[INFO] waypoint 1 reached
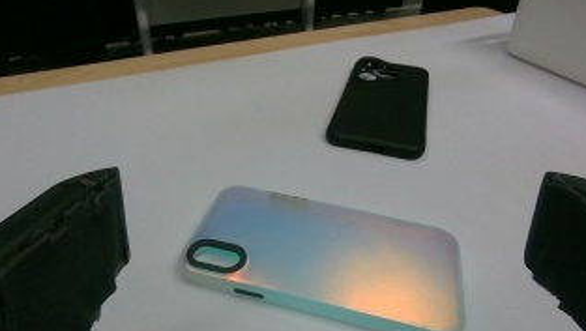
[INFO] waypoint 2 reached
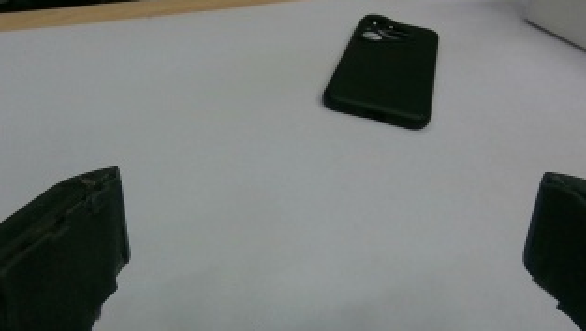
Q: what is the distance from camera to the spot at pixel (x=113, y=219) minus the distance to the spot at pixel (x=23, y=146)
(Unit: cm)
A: -15.5
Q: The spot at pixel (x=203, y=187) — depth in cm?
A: 22.6
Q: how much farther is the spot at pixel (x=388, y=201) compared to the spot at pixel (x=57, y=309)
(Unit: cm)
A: 16.5
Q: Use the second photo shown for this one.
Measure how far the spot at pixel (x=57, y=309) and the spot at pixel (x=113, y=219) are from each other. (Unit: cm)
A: 2.1
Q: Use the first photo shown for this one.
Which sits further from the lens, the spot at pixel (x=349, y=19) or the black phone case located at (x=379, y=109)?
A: spot at pixel (x=349, y=19)
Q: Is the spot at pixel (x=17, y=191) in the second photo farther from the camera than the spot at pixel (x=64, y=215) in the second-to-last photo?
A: yes
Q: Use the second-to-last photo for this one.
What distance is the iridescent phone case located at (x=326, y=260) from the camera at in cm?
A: 21.9
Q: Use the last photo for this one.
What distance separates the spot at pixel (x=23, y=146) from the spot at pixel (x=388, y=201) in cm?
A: 21.6
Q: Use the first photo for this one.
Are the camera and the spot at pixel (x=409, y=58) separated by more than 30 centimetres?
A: yes
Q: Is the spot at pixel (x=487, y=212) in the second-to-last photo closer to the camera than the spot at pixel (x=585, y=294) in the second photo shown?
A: no
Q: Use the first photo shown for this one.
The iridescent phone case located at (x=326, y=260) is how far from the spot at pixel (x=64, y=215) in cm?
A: 16.5
